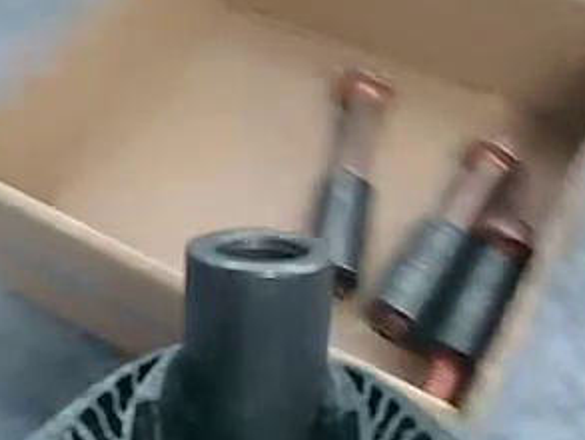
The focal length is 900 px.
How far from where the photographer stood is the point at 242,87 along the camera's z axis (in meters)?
0.320

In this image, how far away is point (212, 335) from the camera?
0.108m

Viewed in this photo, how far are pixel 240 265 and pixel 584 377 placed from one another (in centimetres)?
17.0

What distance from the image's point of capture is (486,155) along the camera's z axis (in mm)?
276

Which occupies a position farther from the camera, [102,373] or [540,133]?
[540,133]

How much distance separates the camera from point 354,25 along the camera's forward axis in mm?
320

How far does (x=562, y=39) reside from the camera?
281mm

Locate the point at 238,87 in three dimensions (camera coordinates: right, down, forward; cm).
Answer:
(-1.9, -4.7, 32.0)

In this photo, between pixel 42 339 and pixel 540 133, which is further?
pixel 540 133

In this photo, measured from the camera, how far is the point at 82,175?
0.296 meters

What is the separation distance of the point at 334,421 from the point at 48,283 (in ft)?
0.510

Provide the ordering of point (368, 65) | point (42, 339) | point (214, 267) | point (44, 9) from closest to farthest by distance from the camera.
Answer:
point (214, 267) < point (42, 339) < point (368, 65) < point (44, 9)

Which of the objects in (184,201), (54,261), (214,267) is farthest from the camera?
(184,201)

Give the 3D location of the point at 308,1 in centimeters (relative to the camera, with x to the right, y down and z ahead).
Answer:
(0.6, -7.9, 32.2)

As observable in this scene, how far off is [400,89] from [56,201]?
0.404ft

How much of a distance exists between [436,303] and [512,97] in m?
0.095

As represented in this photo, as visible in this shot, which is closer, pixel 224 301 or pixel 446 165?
pixel 224 301

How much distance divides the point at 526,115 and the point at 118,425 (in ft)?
0.752

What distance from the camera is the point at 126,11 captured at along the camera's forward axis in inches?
11.57

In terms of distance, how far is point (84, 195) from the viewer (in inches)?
11.44

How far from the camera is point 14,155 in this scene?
26.5 centimetres

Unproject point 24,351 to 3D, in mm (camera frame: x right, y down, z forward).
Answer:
(-76, 37, 259)

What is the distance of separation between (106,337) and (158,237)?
37mm
